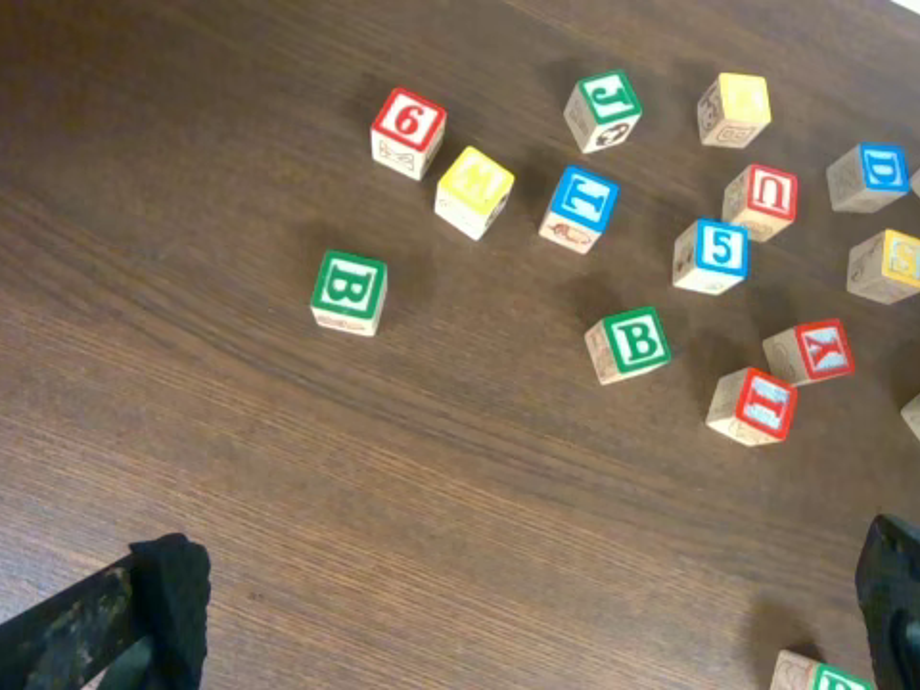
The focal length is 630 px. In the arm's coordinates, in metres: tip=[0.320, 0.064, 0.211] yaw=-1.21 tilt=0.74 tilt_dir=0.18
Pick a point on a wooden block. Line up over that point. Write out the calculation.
Wooden block: pixel (890, 259)
Where the gripper would land: (435, 533)
Offset right in the image ≈ 0.253 m
Offset up in the image ≈ 0.154 m
Image right, in the arm's axes = (cos(yaw), sin(yaw)) = (cos(-1.21), sin(-1.21)) = (0.353, -0.936)
Image up, in the arm's axes = (-sin(yaw), cos(yaw)) = (0.936, 0.353)
Move = offset right × image right + offset up × image up = 0.253 × (0.353, -0.936) + 0.154 × (0.936, 0.353) = (0.233, -0.182) m
Target = tip + move = (0.320, 0.064) + (0.233, -0.182) = (0.553, -0.118) m
Distance to move = √(0.233² + (-0.182)²) = 0.296 m
Lined up to begin with (within 0.02 m)? 0.296 ≥ 0.02, so no
